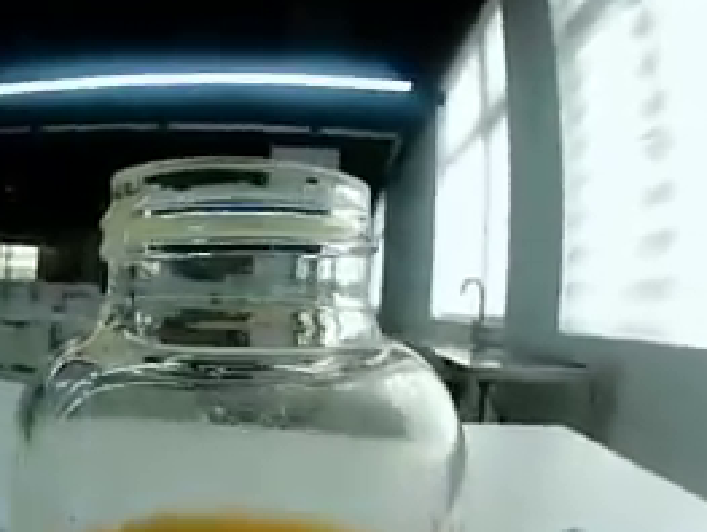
* **the point at <133, 57> range from camera (m):** 3.69
* **nearest to cam (the point at <447, 186>|the point at <641, 175>):** point at <641, 175>
* **camera depth of the point at <28, 294> (m):** 3.95
* **viewer distance to the point at <208, 517> (m):** 0.06
